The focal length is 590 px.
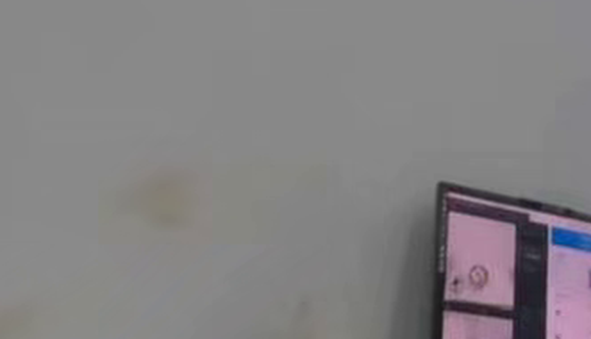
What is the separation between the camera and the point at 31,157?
0.649 metres

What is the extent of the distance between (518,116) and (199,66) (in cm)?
45.9

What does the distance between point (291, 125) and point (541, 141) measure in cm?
37.8

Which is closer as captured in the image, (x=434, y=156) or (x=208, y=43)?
(x=208, y=43)

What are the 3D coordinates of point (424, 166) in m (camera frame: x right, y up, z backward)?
(0.170, 0.001, -0.830)

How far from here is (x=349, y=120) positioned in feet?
2.601

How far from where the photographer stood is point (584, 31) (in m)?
0.931

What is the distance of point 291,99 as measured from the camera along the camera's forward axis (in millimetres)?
766

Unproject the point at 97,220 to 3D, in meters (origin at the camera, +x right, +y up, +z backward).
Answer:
(-0.235, -0.059, -0.672)

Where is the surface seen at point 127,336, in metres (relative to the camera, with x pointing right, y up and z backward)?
(-0.203, -0.201, -0.676)

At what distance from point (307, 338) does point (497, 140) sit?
38.4 centimetres

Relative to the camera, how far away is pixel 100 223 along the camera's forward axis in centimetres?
67.3

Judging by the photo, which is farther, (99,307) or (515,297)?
(515,297)

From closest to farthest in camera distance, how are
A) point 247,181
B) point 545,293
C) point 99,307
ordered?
point 99,307, point 247,181, point 545,293

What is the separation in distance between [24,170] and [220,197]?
0.235 meters

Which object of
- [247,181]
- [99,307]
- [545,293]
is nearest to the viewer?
[99,307]

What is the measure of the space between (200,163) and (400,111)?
0.280 m

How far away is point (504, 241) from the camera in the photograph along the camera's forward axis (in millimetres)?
820

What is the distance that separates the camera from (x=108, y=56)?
27.04 inches

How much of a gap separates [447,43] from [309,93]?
211mm

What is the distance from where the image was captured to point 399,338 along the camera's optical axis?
806 millimetres

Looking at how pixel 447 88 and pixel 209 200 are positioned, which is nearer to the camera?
pixel 209 200

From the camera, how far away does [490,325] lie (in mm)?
773
